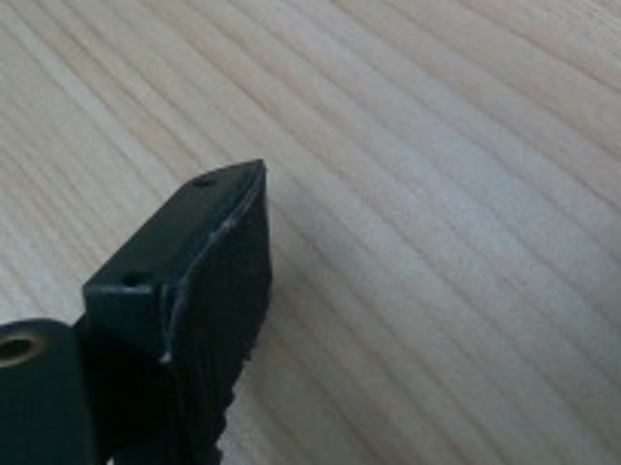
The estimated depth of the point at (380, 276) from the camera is 4.2 in.
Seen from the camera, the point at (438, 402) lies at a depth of 3.9 in.
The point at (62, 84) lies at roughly 5.2 in from the camera.
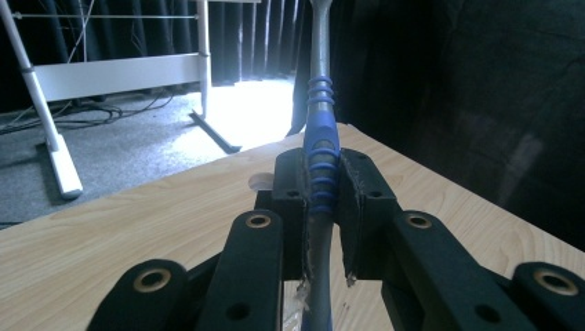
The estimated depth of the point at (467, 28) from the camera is 41.8 in.
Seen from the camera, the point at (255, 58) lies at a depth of 100.3 in.
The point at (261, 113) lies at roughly 81.6 in from the camera.
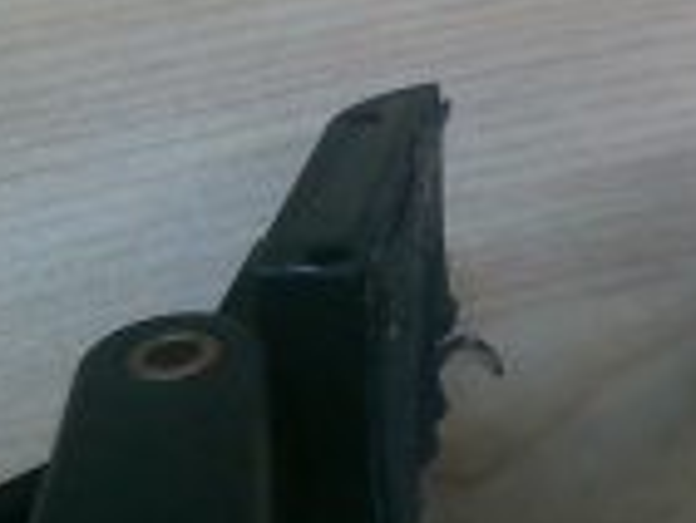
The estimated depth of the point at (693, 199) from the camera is 4.6 in.
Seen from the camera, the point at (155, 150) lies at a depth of 4.9 in.
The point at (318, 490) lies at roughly 3.1 in from the camera.
